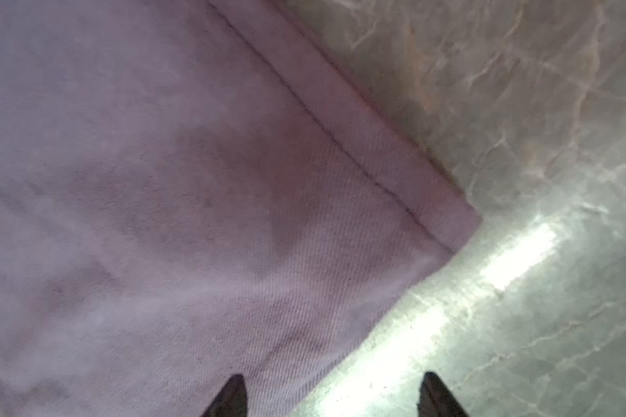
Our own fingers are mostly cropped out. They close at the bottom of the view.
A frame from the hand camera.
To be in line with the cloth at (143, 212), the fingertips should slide seven centimetres left.
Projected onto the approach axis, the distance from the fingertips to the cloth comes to six centimetres.
